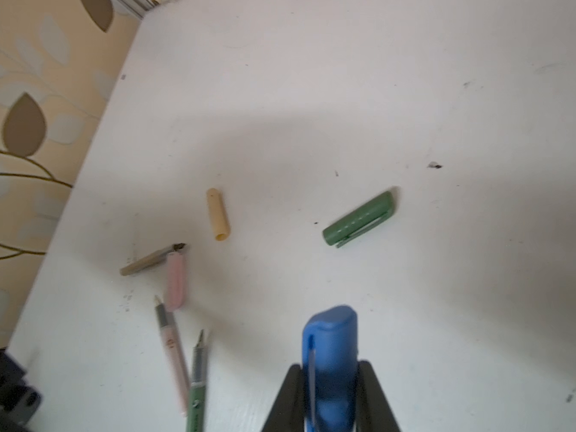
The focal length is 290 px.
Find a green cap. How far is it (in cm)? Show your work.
Position in the image: (360, 219)
Edge pixels: (326, 242), (395, 199)
Apparent size = sqrt((395 - 326)**2 + (242 - 199)**2) = 81 px
Physical size ~ 5.8 cm
Depth = focal length * physical size / apparent size = 290 * 5.8 / 81 = 20.8 cm
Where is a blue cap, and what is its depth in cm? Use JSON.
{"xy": [331, 356], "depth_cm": 8.1}
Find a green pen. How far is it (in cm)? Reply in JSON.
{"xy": [197, 410], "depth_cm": 24.5}
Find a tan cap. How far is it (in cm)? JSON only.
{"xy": [217, 214], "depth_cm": 29.6}
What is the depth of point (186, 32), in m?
0.481
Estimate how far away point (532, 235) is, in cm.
16.1
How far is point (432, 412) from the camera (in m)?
0.163
